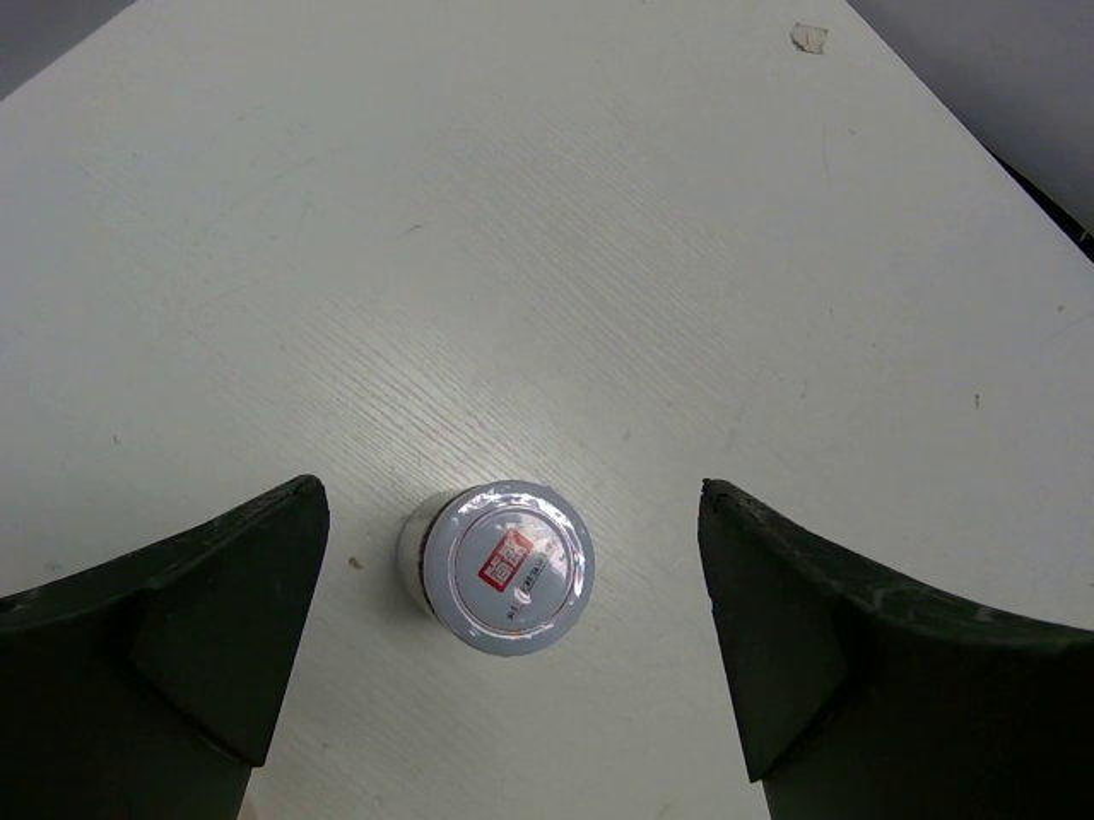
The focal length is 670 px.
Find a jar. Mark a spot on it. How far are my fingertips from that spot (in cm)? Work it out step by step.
Where the fingertips would meet: pixel (509, 492), depth ≈ 14.9 cm
Jar: pixel (510, 568), depth ≈ 23.4 cm
Forward = object depth − fingertip depth = 23.4 − 14.9 = 8.5 cm
Right of the fingertips ≈ -0.3 cm
Down from the fingertips ≈ 3.6 cm
Distance = √(forward² + right² + down²) = √(8.5² + (-0.3)² + 3.6²) = 9.2 cm
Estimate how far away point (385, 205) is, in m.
0.338
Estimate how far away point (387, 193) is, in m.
0.339
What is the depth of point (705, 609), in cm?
35.8
